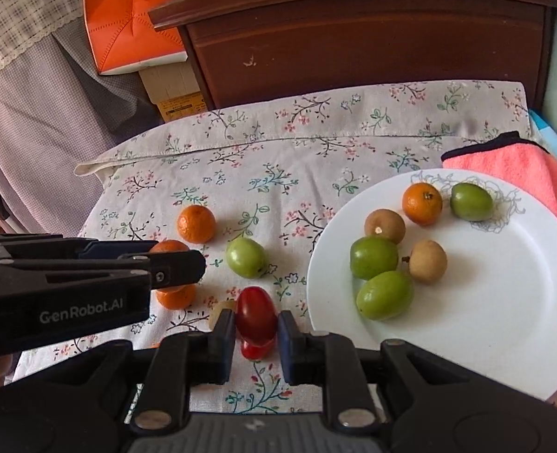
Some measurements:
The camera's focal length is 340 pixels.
- Find the distance between the spot at (415, 79) and the camera. Measure in cm. Answer in JSON.
- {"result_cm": 35.7}
- Is the spot at (424, 333) more than 30 centimetres from where the picture was taken? Answer in JSON.
- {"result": false}
- What's the camera's distance to the spot at (211, 349)? Measure in cm. Answer in JSON.
- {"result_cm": 9.8}
